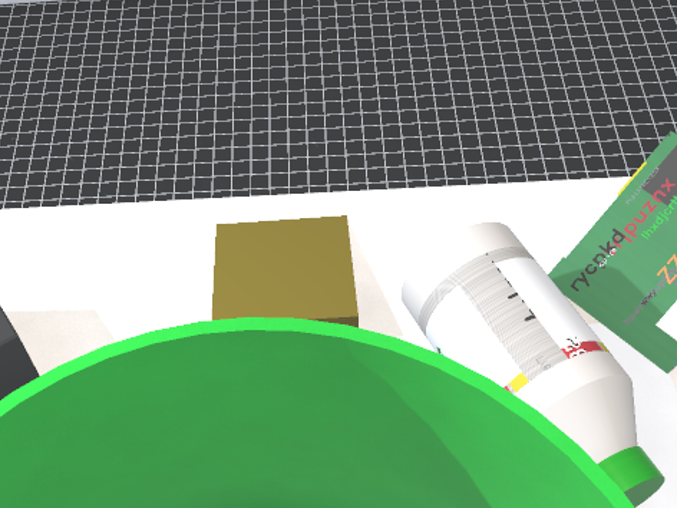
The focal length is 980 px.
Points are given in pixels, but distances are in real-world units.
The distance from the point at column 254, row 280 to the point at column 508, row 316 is 125 mm.
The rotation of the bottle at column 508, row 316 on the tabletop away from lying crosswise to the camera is 63°.
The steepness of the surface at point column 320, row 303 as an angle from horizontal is 13°.
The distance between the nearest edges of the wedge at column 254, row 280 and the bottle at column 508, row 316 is 20 mm.
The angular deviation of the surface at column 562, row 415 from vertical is 49°.
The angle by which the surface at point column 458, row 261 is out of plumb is 70°.
